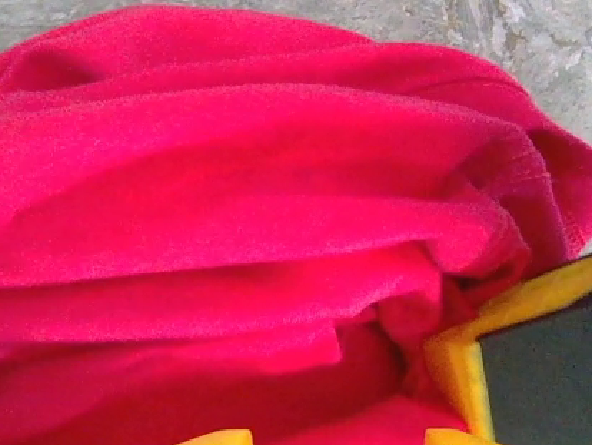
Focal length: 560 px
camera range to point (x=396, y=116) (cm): 15
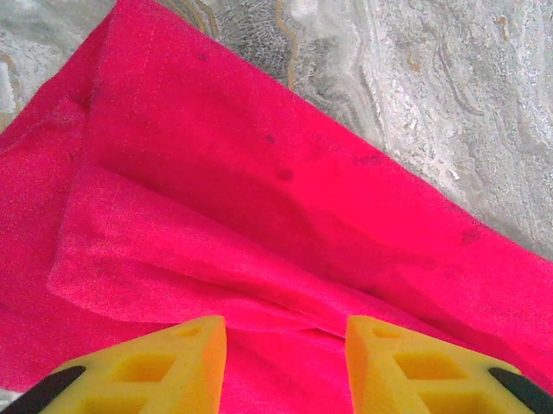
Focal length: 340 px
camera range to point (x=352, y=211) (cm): 17
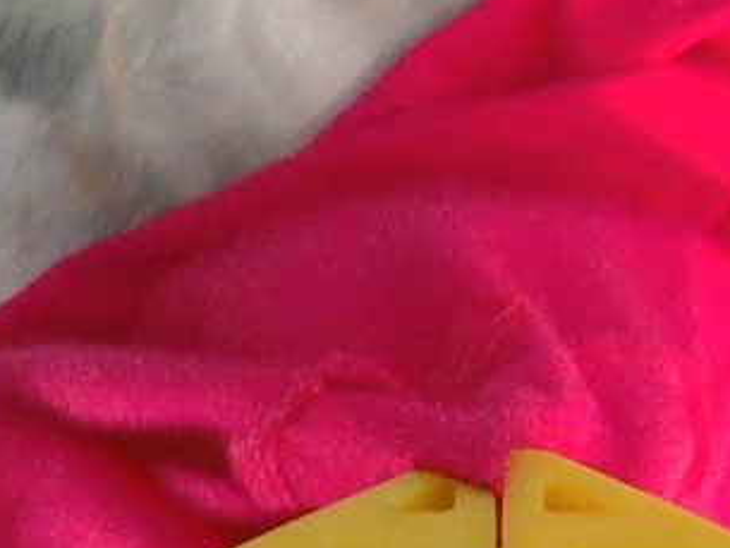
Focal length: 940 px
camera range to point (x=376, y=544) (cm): 8
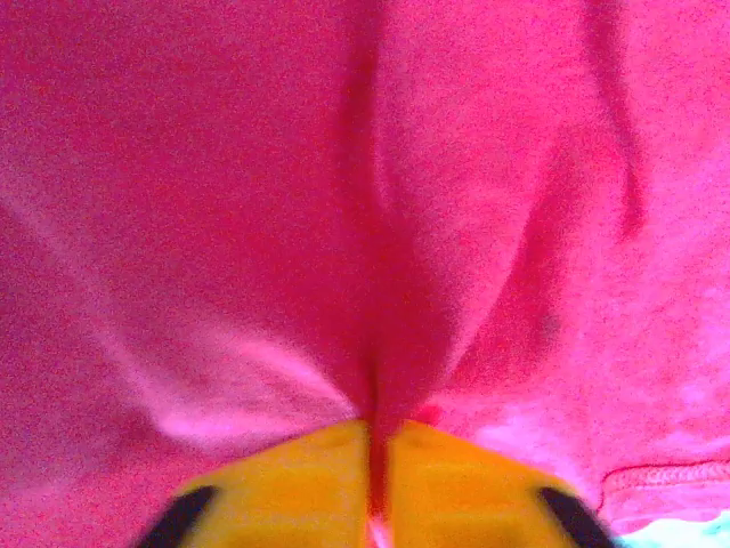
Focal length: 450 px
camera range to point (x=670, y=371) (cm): 11
